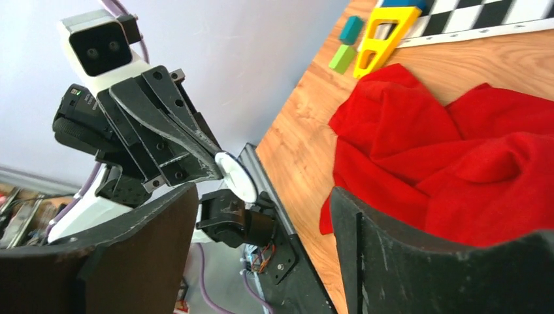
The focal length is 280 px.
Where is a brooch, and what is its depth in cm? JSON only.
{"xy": [237, 177], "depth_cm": 18.7}
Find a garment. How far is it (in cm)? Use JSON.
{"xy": [457, 157], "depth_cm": 28.8}
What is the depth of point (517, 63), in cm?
30.6
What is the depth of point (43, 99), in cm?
58.6
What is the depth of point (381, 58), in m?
0.458
